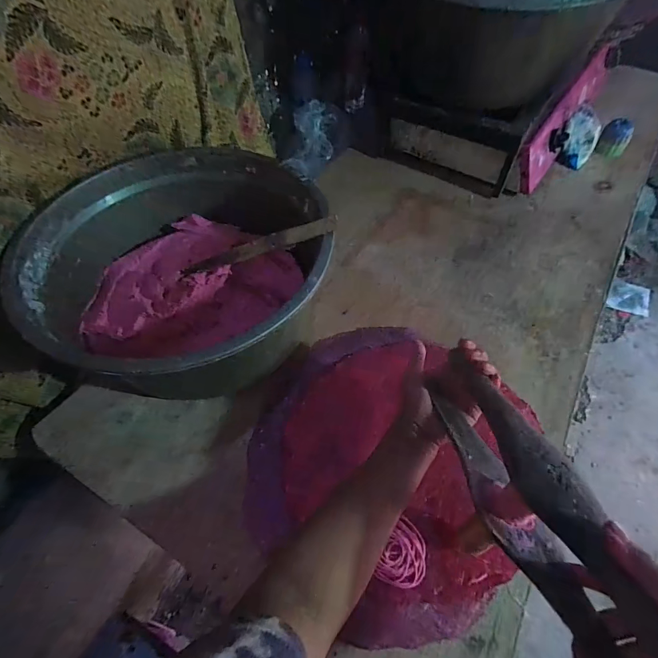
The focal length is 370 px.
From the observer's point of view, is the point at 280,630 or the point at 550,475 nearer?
the point at 280,630

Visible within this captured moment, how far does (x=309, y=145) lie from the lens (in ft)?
3.137

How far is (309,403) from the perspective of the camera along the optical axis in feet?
1.753

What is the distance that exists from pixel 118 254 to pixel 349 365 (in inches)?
17.69

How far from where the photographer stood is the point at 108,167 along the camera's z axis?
598 mm

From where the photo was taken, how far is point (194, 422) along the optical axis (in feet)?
1.743

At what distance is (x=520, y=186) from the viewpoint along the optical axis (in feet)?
2.706

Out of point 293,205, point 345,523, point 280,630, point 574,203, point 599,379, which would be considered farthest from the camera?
point 599,379

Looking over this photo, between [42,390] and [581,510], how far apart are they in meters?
0.693

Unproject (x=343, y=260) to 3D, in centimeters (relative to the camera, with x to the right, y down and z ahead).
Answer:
(2.8, -12.6, 71.5)

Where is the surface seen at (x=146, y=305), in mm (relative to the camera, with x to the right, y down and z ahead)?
(-262, -32, 547)

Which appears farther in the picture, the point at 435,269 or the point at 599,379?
the point at 599,379

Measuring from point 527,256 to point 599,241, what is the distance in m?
0.161

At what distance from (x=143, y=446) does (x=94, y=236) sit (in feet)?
1.167

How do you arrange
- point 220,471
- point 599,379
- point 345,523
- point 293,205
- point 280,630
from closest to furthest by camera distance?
point 280,630 → point 345,523 → point 220,471 → point 293,205 → point 599,379

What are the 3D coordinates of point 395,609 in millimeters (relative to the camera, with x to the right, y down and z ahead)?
(72, 302, 382)

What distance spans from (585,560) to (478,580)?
177 mm

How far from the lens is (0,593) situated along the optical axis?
68.7cm

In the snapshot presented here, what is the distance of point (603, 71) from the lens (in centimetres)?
105.8

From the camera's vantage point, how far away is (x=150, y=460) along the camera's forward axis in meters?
0.494

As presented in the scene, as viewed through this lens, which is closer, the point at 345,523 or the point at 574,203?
the point at 345,523

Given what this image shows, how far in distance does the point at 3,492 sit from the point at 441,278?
82.6 cm

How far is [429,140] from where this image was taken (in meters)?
0.864
